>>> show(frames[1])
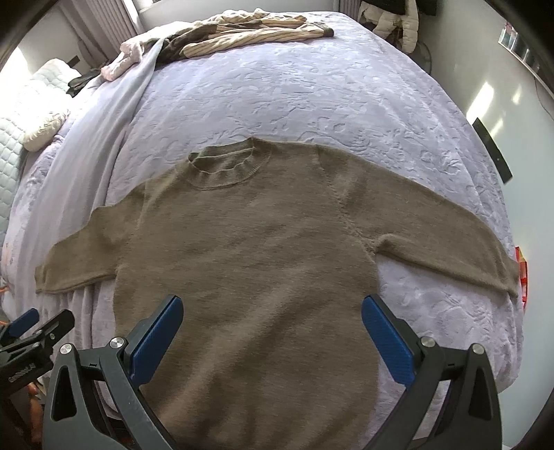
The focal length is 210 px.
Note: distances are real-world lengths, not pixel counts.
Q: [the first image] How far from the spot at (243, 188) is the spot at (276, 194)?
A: 5.3 cm
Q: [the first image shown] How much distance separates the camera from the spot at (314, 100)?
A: 37.1 cm
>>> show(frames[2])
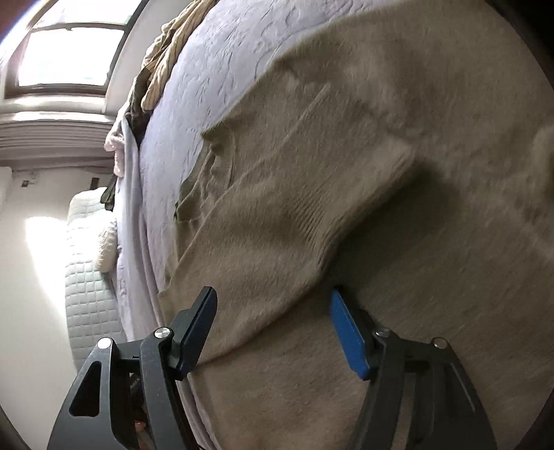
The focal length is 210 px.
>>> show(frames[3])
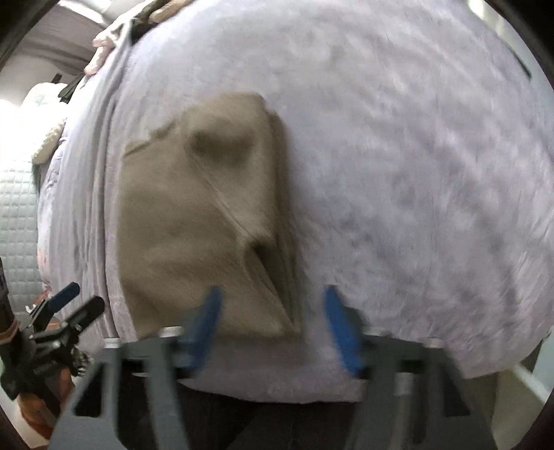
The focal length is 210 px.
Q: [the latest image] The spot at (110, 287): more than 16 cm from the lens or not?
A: Yes
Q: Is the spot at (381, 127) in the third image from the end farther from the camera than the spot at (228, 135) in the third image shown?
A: Yes
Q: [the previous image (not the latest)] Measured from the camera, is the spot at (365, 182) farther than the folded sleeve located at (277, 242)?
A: No
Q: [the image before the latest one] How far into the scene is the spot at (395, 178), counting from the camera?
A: 8.1 cm
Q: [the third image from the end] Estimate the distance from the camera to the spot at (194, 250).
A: 29.5 cm
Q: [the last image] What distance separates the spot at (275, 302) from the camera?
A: 16.3 cm
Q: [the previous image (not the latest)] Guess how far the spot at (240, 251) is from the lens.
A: 16.4 cm
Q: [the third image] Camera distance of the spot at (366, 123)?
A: 17.0 cm
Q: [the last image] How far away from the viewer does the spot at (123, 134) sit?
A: 33.8 cm
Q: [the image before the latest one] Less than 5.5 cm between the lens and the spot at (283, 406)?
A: No
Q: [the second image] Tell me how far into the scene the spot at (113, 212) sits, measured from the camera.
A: 107.3 cm
